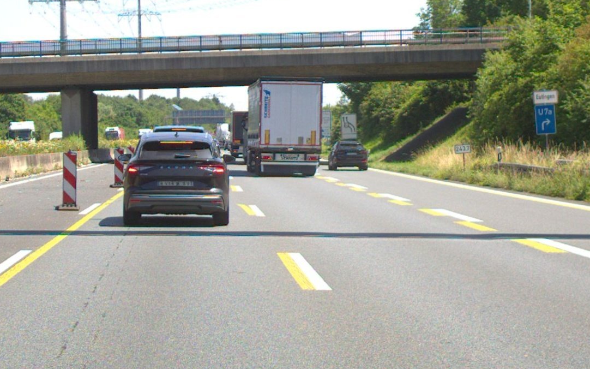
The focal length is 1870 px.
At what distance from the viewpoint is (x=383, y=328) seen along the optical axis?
15045mm

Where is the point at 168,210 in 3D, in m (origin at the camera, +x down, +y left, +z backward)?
(0.43, 2.11, -31.06)

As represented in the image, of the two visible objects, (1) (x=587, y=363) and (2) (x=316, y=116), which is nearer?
(1) (x=587, y=363)

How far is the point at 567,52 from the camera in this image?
3044 inches

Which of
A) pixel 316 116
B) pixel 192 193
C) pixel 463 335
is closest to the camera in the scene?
pixel 463 335

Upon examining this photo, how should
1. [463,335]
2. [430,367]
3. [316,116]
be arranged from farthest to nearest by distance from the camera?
[316,116] → [463,335] → [430,367]

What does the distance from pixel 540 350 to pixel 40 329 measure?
3.90 metres

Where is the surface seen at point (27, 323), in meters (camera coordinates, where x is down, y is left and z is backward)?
(1.12, 2.18, -15.18)

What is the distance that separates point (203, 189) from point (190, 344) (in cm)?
1721

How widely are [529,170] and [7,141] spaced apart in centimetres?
1802

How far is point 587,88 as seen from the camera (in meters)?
70.9

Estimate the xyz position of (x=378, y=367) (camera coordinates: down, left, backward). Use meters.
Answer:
(1.21, -0.56, -12.50)

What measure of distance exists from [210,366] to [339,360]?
96 centimetres

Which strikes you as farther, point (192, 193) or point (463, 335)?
point (192, 193)

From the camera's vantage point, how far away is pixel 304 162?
75552 millimetres

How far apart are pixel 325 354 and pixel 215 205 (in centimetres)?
1793

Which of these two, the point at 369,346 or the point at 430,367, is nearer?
the point at 430,367

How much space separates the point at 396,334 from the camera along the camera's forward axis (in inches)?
573

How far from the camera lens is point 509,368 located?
12546 mm

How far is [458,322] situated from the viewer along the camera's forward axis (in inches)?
614

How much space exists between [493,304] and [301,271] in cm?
413

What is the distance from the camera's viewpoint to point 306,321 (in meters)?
15.5

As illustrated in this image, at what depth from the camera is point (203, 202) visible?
3086 centimetres
